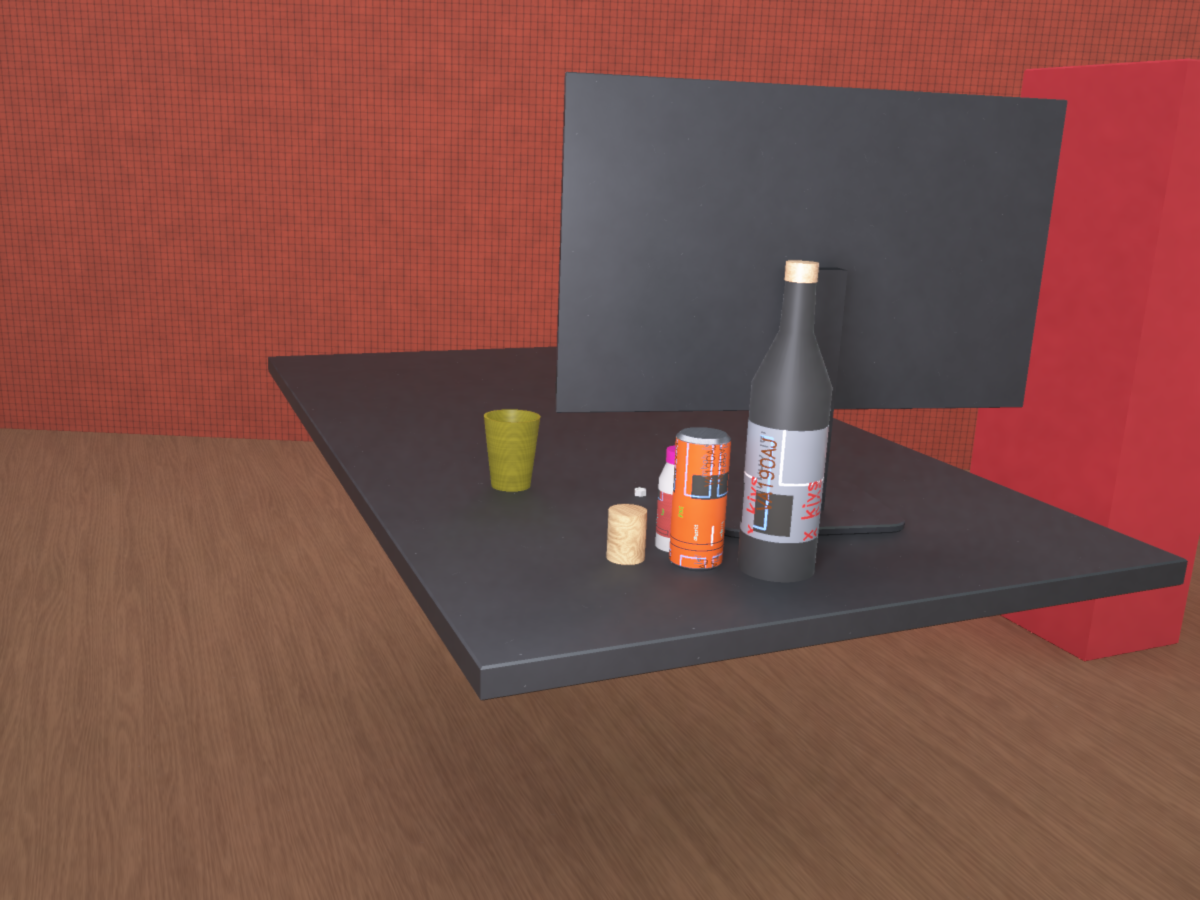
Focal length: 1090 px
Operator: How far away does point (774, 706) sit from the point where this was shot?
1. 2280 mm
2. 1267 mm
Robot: 1.
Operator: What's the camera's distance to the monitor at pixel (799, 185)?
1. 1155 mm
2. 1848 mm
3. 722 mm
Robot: 1.
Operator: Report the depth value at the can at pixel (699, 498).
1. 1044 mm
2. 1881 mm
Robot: 1.
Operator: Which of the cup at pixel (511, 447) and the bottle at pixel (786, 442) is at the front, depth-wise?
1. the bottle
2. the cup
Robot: 1.
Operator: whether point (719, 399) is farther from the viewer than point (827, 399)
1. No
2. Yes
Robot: 2.
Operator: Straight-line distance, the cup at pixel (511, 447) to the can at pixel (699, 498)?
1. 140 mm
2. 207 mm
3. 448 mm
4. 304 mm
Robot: 4.
